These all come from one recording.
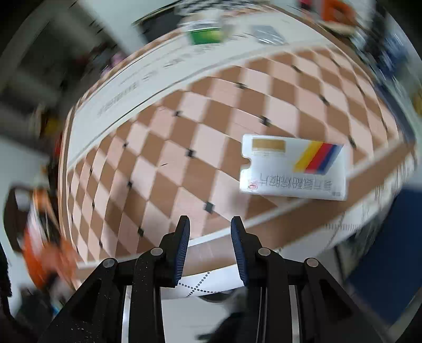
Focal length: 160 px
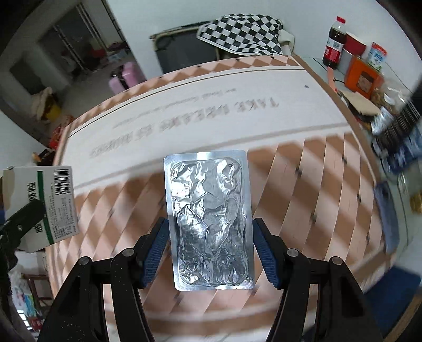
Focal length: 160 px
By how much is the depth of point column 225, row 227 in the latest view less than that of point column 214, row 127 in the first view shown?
0.112 m.
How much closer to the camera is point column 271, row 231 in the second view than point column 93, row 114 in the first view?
0.119 m.
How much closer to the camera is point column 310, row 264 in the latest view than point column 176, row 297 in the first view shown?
0.127 m.
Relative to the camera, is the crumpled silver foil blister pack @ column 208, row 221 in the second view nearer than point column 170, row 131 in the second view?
Yes.
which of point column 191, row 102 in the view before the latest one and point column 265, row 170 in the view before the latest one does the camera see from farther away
Point column 191, row 102 in the view before the latest one.
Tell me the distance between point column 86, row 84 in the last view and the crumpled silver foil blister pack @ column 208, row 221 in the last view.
3.733 m.
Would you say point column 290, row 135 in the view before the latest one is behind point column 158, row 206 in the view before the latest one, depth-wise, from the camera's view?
No.
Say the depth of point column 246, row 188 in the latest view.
0.123 m.
